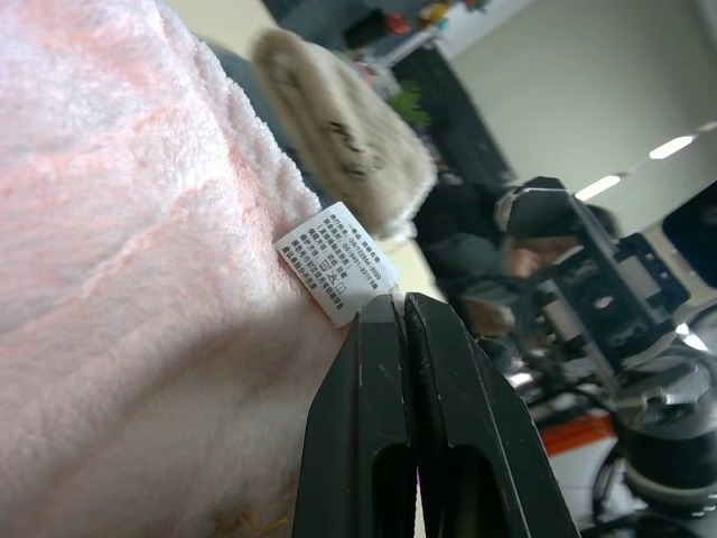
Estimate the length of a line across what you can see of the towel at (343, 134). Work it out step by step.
Physical size: about 15.7 cm
Edges: (255, 47), (417, 208)
Size in the image = sqrt((417 - 255)^2 + (208 - 47)^2) = 228 px
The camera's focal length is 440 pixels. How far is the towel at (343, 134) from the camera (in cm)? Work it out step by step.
Distance from the camera = focal length * physical size / size in the image = 440 * 15.7 / 228 = 30.3 cm
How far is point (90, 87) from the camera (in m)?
0.074
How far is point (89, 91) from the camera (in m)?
0.074
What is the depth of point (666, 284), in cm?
18.5
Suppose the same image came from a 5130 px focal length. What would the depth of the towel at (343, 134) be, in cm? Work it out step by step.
Distance from the camera = focal length * physical size / size in the image = 5130 * 15.7 / 228 = 353.2 cm
